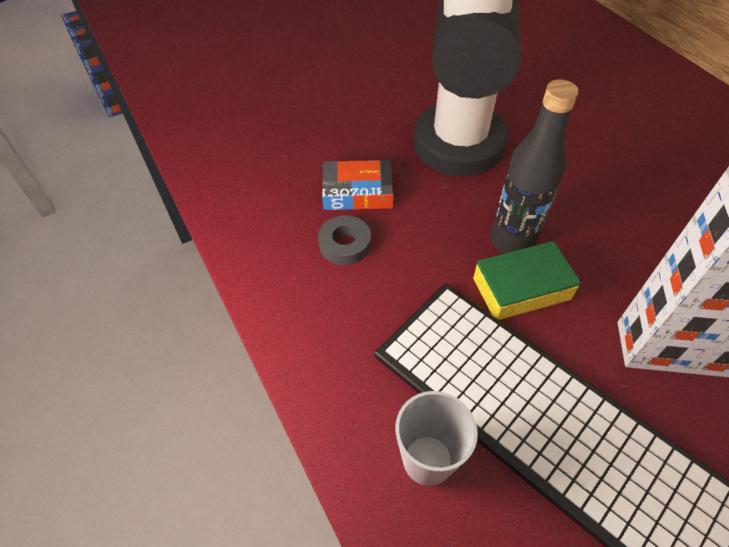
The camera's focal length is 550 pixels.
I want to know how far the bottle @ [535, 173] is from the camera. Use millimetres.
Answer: Around 592 millimetres.
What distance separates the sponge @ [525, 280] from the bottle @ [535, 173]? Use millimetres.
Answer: Around 126 millimetres.
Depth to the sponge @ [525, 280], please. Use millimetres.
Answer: Around 640 millimetres.
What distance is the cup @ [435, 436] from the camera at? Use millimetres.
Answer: Around 561 millimetres.
